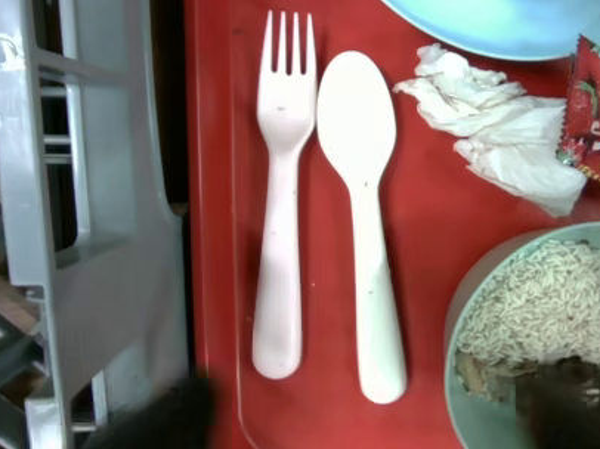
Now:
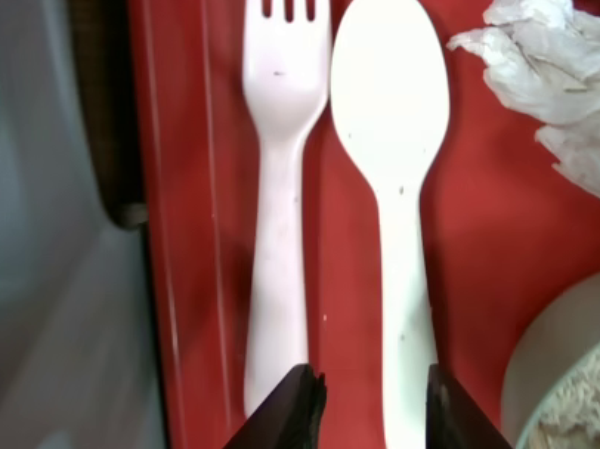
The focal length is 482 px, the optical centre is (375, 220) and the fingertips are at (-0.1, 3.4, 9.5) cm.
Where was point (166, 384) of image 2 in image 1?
[196, 334]
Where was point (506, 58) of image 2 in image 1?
[430, 96]
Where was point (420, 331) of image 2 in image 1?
[383, 286]
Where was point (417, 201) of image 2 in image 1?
[377, 192]
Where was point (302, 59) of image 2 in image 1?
[297, 99]
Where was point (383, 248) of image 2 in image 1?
[354, 225]
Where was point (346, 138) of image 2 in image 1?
[327, 150]
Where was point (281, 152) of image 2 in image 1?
[283, 160]
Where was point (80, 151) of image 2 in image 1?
[158, 157]
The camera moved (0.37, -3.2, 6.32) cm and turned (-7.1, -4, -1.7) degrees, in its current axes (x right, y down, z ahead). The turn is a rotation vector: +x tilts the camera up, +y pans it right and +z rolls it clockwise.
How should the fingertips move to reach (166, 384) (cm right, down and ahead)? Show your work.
In image 1: (196, 334)
Lens distortion: small
With the camera's turn undone = (196, 334) rotated by (7.1, 4, 1.7) degrees = (234, 266)
Shift in y = 266 - 384 = -118 px
Pixels from centre = 266 - 220 = 46 px
Depth = (focal length * move down - pixels from centre * move ahead) / shift = (482 * (-3.2) - 46 * 6.32) / (-118) = (-1542.4 - 290.72) / (-118) = -1833.12 / (-118) = 15.5 cm
Right of the camera = (x - centre x) * depth / focal length = (166 - 375) * 15.5 / 482 = -6.7 cm
Down from the camera = (y - centre y) * depth / focal length = (384 - 220) * 15.5 / 482 = 5.3 cm
Offset = (right, down, depth) - fingertips = (-6.7, 5.3, 15.5) - (-0.1, 3.4, 9.5) = (-6.6, 1.9, 6.0) cm
Between the fingers? no
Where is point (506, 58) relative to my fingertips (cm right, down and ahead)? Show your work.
In image 1: (430, 96)
Lens distortion: small
With the camera's turn undone = (430, 96) rotated by (7.1, 4, 1.7) degrees = (472, 30)
Shift in x = 472 - 506 = -34 px
Pixels from centre = 472 - 375 = 97 px
Depth = (focal length * move right - pixels from centre * move ahead) / shift = (482 * 0.37 - 97 * 6.32) / (-34) = (178.34 - 613.04) / (-34) = -434.7 / (-34) = 12.8 cm
Right of the camera = (x - centre x) * depth / focal length = (506 - 375) * 12.8 / 482 = 3.5 cm
Down from the camera = (y - centre y) * depth / focal length = (58 - 220) * 12.8 / 482 = -4.3 cm
Offset = (right, down, depth) - fingertips = (3.5, -4.3, 12.8) - (-0.1, 3.4, 9.5) = (3.6, -7.7, 3.3) cm
Between the fingers? no
